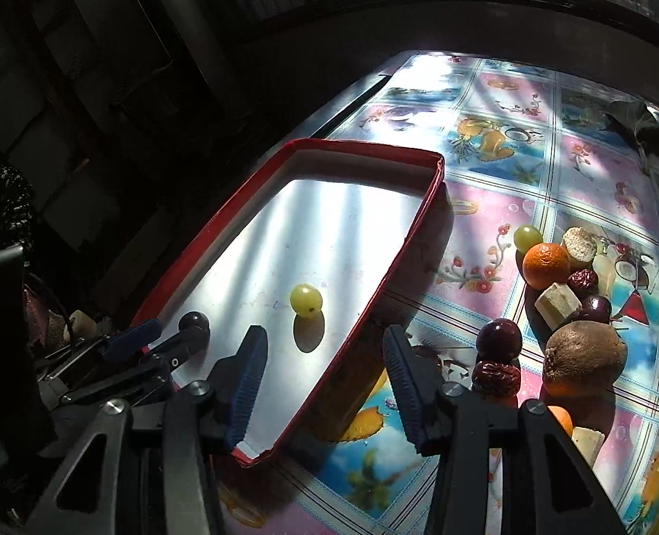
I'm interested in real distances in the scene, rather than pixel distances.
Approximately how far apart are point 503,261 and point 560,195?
106mm

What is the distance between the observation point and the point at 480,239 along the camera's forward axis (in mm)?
219

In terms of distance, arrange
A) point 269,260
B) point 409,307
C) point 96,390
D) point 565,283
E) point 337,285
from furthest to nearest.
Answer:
1. point 269,260
2. point 337,285
3. point 409,307
4. point 565,283
5. point 96,390

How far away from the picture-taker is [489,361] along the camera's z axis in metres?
0.153

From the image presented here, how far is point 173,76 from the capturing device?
1.233m

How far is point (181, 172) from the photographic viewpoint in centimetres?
136.7

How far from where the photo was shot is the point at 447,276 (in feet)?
0.692

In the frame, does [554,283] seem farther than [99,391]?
Yes

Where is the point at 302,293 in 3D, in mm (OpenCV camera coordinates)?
(-19, 19, 215)

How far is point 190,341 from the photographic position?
17.8cm

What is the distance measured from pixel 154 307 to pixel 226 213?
0.428 feet

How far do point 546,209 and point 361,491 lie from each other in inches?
10.41

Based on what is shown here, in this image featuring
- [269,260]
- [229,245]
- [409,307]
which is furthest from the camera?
[229,245]

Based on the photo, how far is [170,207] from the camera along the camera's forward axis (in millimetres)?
1484

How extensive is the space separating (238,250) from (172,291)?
8.6 centimetres

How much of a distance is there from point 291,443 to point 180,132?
171.3cm

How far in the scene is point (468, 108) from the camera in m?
0.337

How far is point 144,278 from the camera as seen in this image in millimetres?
1465

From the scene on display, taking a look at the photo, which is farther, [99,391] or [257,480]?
[257,480]

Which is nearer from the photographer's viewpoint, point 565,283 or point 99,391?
point 99,391

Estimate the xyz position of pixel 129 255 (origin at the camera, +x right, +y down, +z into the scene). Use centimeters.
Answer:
(-110.7, -5.8, 135.9)

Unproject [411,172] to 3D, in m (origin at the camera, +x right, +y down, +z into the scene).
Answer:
(0.083, -0.095, 0.277)

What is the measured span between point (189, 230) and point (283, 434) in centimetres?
169.9
